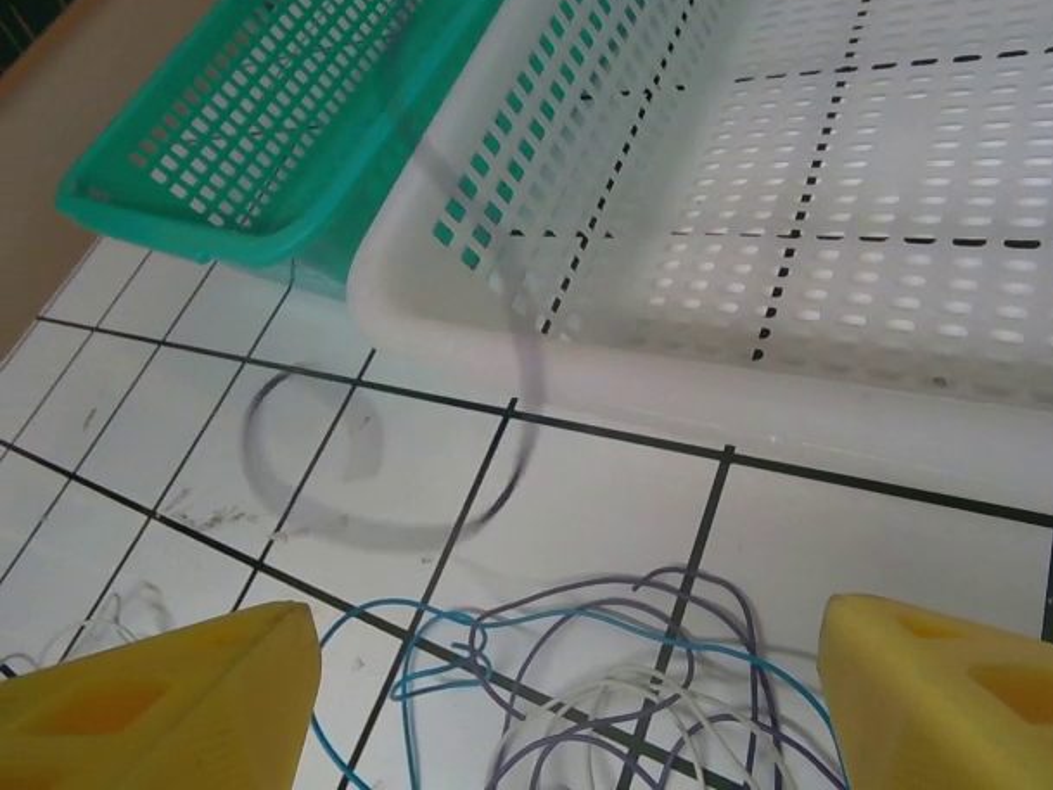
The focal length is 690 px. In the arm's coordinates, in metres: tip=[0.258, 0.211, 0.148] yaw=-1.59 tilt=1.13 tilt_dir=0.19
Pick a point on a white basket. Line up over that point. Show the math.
White basket: at (797, 192)
Going straight down, the gripper lands at: (767, 751)
Gap right in the image: about 0.054 m
Gap up in the image: about 0.205 m
Image right, in the arm's axes = (cos(yaw), sin(yaw)) = (cos(-1.59), sin(-1.59)) = (-0.019, -1.000)
Image up, in the arm's axes = (-sin(yaw), cos(yaw)) = (1.000, -0.019)
Move = gap right * image right + gap up * image up = 0.054 * (-0.019, -1.000) + 0.205 * (1.000, -0.019) = (0.204, -0.058) m
Goal = tip + move = (0.258, 0.211) + (0.204, -0.058) = (0.462, 0.153) m
Length of the move = sqrt(0.204^2 + (-0.058)^2) = 0.212 m
Lined up already (within 0.02 m)? 0.212 >= 0.02, so no
